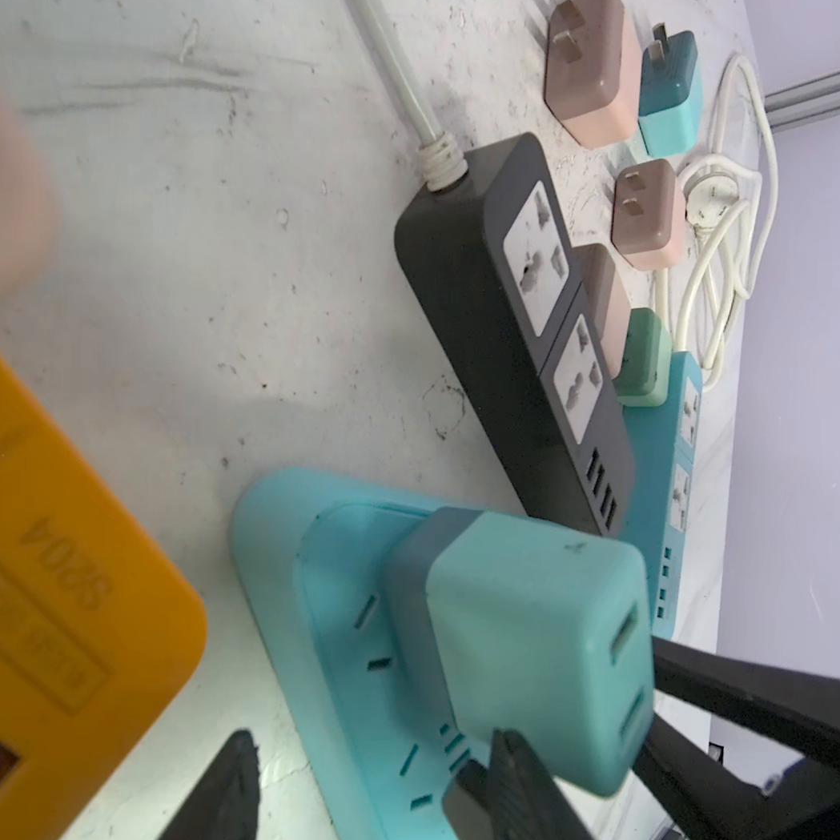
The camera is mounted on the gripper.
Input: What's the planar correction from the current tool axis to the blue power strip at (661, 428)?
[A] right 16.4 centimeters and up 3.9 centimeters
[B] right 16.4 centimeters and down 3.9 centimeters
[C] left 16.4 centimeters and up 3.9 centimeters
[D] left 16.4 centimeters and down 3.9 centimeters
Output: [B] right 16.4 centimeters and down 3.9 centimeters
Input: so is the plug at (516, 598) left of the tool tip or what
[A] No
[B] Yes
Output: [A] No
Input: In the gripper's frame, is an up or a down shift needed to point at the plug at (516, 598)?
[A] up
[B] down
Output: [A] up
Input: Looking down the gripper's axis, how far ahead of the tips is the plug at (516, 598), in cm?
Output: 1.1 centimeters
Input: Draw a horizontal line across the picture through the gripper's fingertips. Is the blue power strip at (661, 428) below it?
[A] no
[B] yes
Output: [A] no
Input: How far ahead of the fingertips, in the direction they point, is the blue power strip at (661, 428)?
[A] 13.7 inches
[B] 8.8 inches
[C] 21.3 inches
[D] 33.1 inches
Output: [B] 8.8 inches
